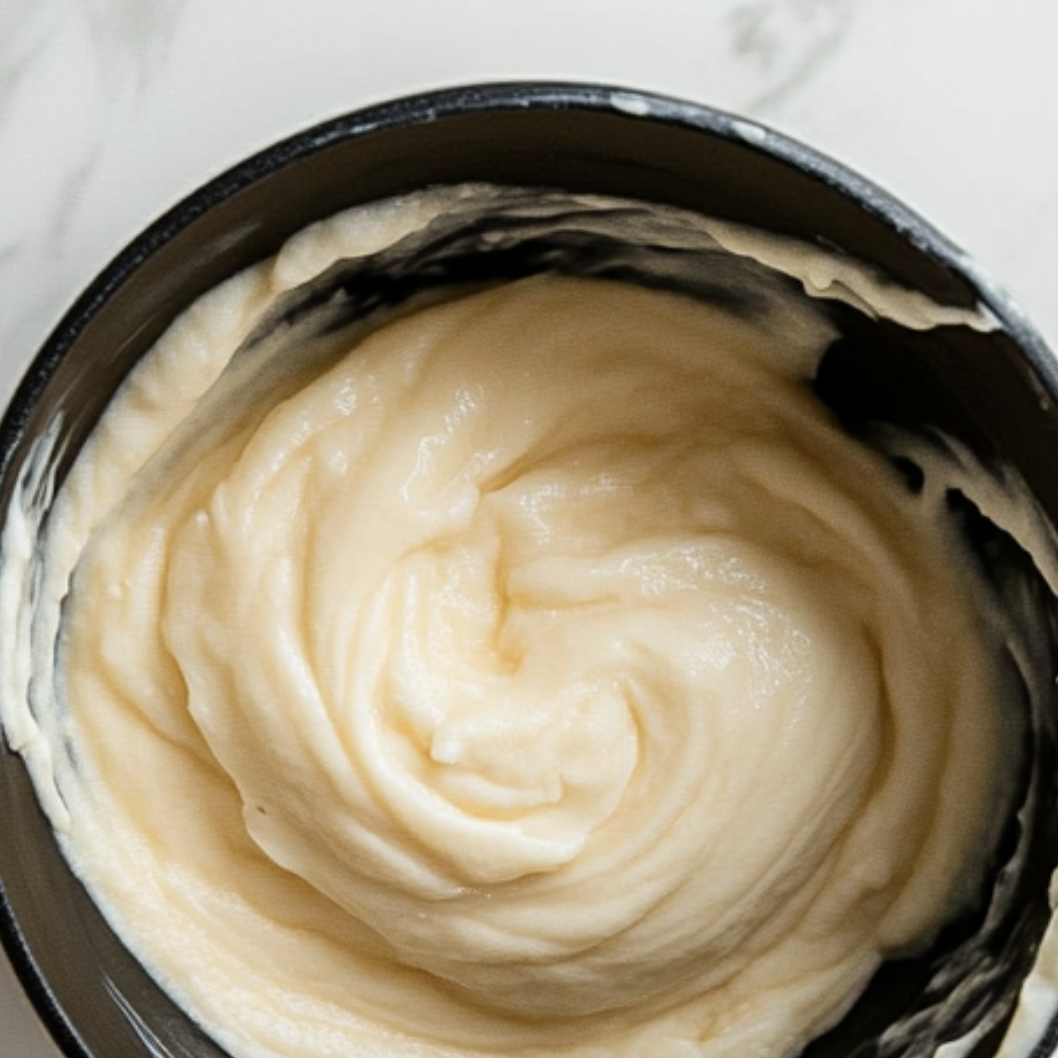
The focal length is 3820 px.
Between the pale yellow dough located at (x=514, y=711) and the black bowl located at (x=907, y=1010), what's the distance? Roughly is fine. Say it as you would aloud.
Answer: Seven centimetres
